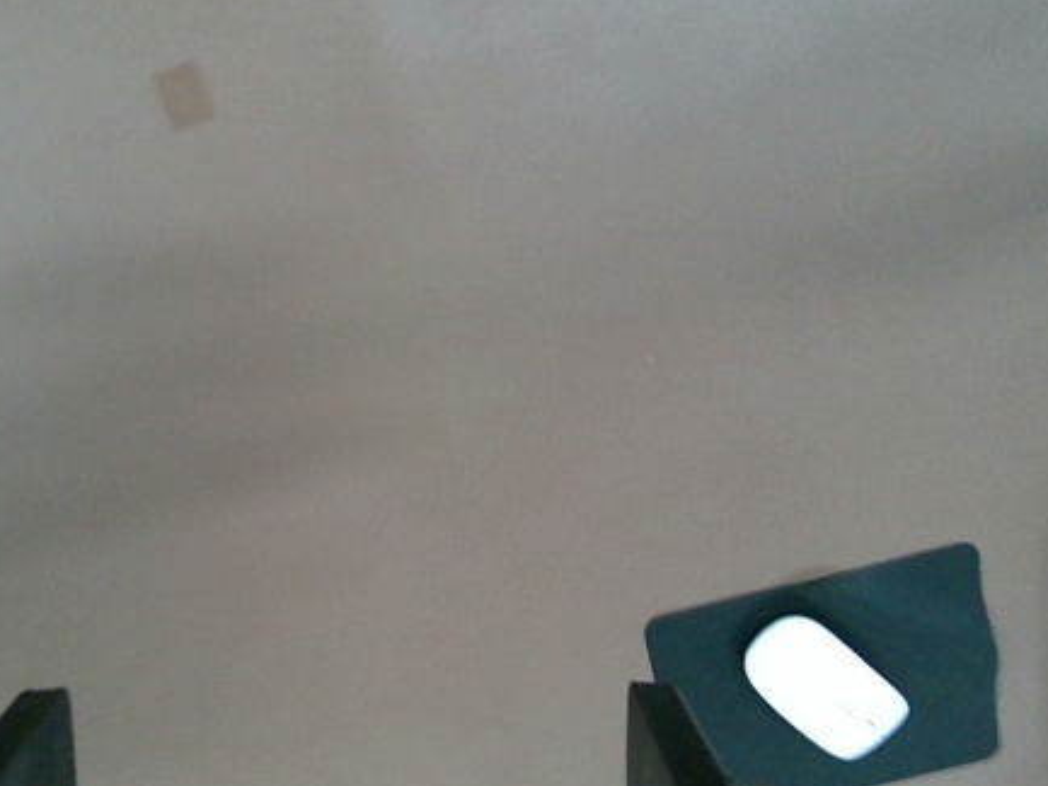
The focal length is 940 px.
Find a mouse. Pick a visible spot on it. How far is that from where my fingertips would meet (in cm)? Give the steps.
Where the fingertips would meet: pixel (355, 703), depth ≈ 16.4 cm
Mouse: pixel (824, 685), depth ≈ 55.3 cm
Forward = object depth - fingertip depth = 55.3 - 16.4 = 38.9 cm
Right of the fingertips ≈ 25.4 cm
Down from the fingertips ≈ 13.8 cm
Total distance = √(forward² + right² + down²) = √(38.9² + 25.4² + 13.8²) = 48.5 cm
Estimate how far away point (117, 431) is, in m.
0.521
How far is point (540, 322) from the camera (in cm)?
51.3
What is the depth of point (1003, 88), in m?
0.488
